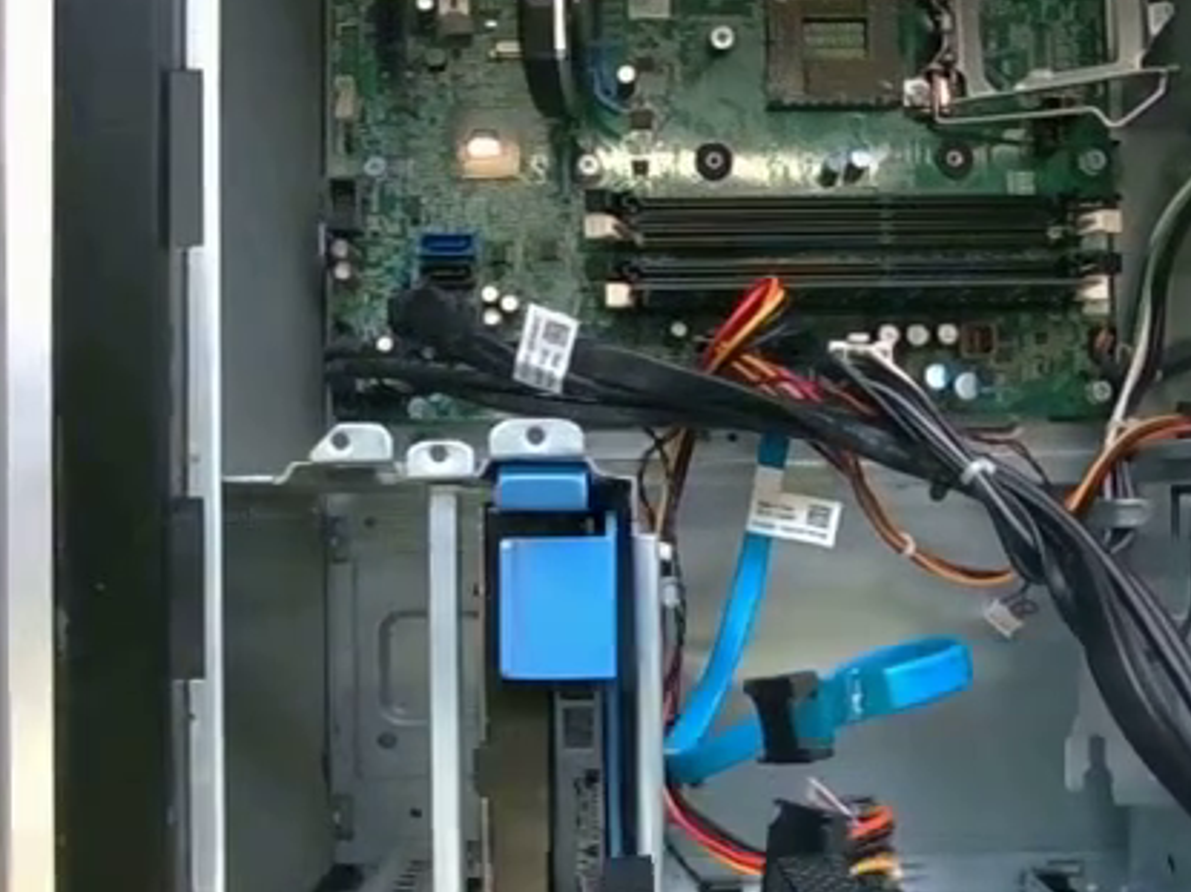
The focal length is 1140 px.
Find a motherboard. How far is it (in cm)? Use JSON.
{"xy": [681, 38], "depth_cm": 35.6}
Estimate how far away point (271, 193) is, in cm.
29.7
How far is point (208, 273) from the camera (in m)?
0.201
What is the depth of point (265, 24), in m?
0.298
